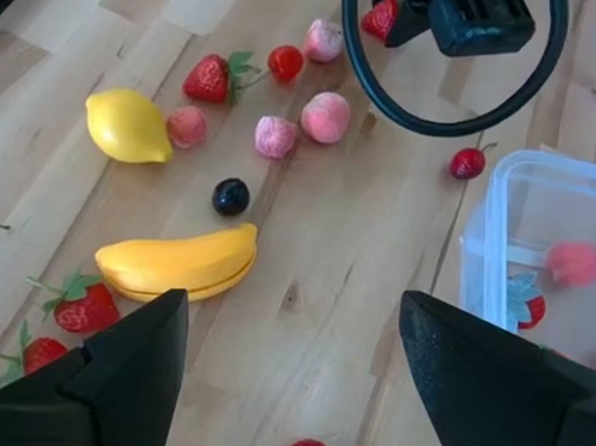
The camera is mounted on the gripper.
The lemon near (127, 124) is roughly 4 cm across.
Relative to the camera, the banana near (202, 265) sits at a depth of 26 cm.
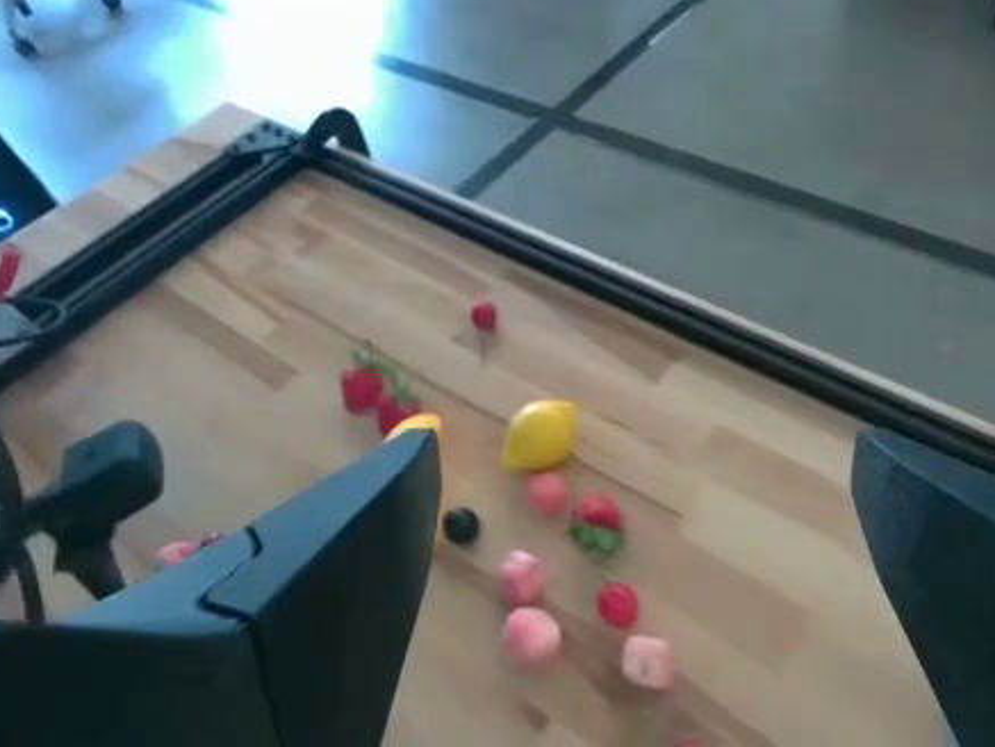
Relative to the camera, the lemon near (543, 424) sits at a depth of 49 cm.
